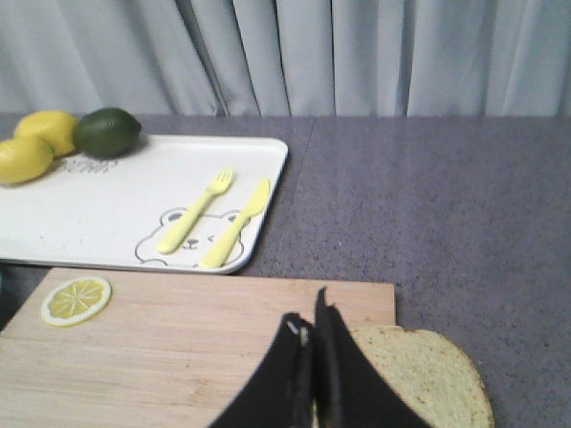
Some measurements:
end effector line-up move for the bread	right 0.083m; down 0.146m
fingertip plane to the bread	0.175m
